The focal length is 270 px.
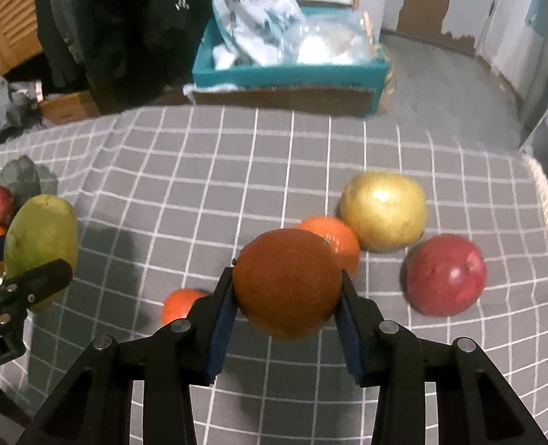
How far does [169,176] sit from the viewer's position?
27.2cm

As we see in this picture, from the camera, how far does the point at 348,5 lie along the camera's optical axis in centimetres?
49.2

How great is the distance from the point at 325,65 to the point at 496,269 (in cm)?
38.5

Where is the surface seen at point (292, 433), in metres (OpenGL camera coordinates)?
(0.012, -0.164, -0.161)

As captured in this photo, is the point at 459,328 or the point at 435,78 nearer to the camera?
the point at 459,328

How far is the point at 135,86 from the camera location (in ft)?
2.223

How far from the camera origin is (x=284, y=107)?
0.462 meters

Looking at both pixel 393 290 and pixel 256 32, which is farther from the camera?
pixel 256 32

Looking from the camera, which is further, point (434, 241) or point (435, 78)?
point (435, 78)

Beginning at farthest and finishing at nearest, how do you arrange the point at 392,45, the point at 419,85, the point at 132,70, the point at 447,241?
1. the point at 392,45
2. the point at 419,85
3. the point at 132,70
4. the point at 447,241

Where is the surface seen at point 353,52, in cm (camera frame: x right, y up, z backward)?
(14.1, 30.5, -39.7)

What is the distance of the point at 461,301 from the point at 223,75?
44.6 centimetres

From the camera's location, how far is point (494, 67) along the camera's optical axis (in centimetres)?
98.2

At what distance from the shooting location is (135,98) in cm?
72.4

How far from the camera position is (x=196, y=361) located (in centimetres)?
6.7

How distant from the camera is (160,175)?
0.891ft

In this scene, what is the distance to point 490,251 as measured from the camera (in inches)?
8.53

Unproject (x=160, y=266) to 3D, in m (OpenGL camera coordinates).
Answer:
(-0.105, -0.041, -0.231)

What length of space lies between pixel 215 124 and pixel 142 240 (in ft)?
0.497

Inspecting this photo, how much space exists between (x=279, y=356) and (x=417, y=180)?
222 mm

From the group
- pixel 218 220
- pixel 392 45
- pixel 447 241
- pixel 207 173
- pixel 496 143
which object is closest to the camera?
pixel 447 241

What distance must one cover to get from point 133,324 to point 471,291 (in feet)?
0.922

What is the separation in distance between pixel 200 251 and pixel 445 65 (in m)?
1.491
